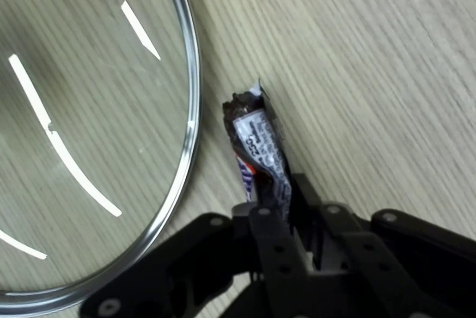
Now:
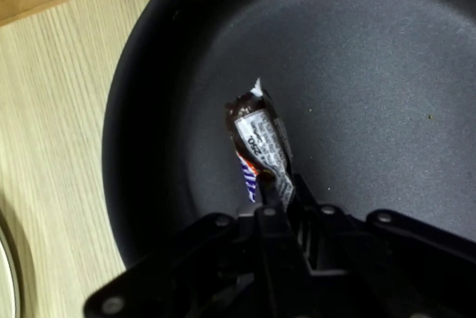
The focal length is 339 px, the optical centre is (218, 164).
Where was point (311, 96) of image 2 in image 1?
out of view
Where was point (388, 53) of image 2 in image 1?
out of view
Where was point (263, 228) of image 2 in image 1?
on the gripper
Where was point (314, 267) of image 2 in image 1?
on the gripper
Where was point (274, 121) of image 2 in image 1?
moved
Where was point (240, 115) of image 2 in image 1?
moved
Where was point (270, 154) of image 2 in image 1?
moved
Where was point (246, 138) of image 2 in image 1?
moved
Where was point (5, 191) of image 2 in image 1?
out of view
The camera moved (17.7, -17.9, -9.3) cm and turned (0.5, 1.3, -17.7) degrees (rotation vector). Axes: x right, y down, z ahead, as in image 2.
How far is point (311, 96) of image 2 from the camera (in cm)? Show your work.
In image 1: out of view, so can't triangulate
Estimated depth ≈ 22.2 cm
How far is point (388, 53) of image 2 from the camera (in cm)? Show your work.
In image 1: out of view, so can't triangulate
Estimated depth ≈ 21.2 cm
